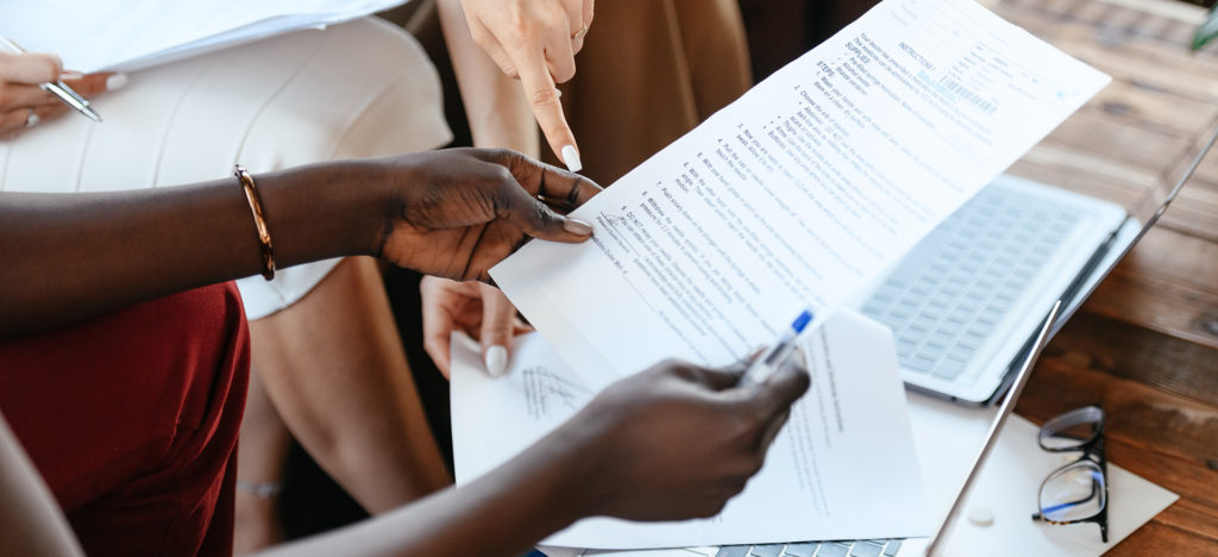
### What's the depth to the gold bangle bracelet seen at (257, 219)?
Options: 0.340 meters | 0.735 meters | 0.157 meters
0.735 meters

